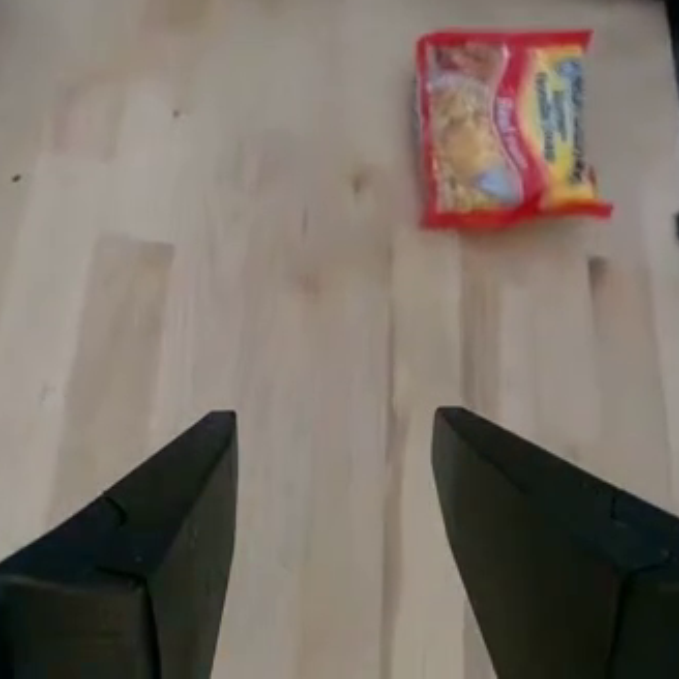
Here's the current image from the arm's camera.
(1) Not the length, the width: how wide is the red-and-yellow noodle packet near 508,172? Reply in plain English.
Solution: The real-world width of the red-and-yellow noodle packet near 508,172 is close to 104 mm.
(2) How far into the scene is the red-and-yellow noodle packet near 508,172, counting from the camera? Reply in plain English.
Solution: The depth of the red-and-yellow noodle packet near 508,172 is 430 mm.
